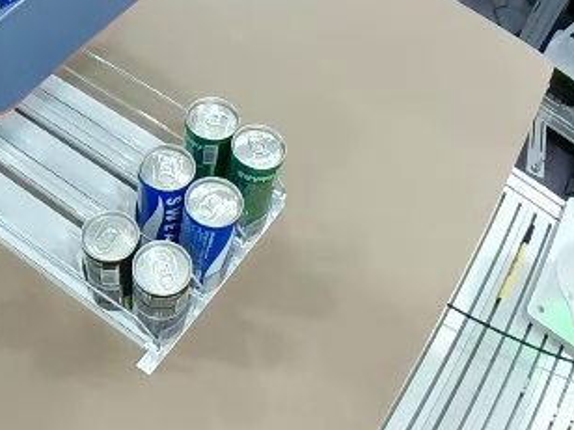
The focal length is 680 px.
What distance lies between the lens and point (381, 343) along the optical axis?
0.706 metres

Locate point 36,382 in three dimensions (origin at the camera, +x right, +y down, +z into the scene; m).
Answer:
(-0.241, 0.162, 0.606)

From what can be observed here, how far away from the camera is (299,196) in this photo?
0.780m

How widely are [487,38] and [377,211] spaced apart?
0.410 meters

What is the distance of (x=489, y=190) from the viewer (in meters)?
0.846

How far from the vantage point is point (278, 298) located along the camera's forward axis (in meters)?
0.707

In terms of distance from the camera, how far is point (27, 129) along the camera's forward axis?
2.453 ft

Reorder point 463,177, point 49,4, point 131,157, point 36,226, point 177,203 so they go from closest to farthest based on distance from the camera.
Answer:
point 49,4 < point 177,203 < point 36,226 < point 131,157 < point 463,177

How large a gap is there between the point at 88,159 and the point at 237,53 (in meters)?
0.258

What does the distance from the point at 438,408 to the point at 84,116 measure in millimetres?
570

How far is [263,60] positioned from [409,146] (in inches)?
8.66

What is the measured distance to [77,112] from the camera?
773 millimetres

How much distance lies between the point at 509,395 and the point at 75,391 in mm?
570

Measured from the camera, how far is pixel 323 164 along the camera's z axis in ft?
2.654

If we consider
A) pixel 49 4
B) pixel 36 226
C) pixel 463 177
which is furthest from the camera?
pixel 463 177

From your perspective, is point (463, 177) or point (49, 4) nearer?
point (49, 4)

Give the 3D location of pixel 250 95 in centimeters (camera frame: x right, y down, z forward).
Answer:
(-4.3, -15.1, 84.2)

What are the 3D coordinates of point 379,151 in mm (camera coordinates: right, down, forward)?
(117, -80, 839)

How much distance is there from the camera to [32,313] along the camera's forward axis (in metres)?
0.641

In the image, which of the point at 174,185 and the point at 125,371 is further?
the point at 125,371

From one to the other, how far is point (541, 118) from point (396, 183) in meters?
1.455

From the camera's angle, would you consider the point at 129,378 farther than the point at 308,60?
No

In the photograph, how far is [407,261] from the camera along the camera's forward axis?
2.506ft
